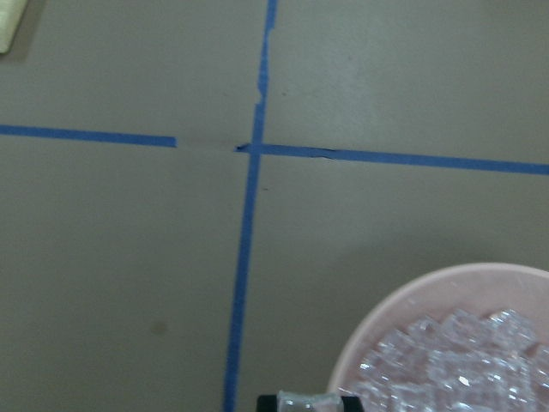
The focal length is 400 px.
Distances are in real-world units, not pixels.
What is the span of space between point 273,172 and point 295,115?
0.199 ft

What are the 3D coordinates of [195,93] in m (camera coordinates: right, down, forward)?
(-0.076, -0.105, 0.375)

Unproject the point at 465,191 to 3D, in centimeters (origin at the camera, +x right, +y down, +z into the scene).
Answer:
(16.2, -1.1, 34.0)

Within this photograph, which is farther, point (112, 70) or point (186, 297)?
point (112, 70)

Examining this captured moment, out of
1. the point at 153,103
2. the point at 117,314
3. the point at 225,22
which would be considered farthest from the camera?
the point at 225,22

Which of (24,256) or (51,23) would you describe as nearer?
(24,256)

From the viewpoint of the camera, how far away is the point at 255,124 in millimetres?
363

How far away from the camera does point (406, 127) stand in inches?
14.15

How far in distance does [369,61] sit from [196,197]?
210mm

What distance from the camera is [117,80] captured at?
1.251 feet

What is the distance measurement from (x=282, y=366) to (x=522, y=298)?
169 mm

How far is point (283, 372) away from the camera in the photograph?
0.976 ft

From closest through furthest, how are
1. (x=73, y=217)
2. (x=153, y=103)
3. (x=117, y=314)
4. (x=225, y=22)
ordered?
(x=117, y=314)
(x=73, y=217)
(x=153, y=103)
(x=225, y=22)

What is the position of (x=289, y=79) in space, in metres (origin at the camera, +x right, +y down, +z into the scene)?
(0.013, -0.119, 0.378)

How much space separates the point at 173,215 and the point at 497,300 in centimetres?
24.9

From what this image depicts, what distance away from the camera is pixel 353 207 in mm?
337

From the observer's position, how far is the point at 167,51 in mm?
391

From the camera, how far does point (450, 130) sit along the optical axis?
0.36m

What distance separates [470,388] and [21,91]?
45.2 cm

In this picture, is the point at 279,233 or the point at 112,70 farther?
the point at 112,70

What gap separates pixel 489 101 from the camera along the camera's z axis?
0.37 metres

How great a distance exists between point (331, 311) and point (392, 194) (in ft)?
0.37

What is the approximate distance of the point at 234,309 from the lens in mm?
313
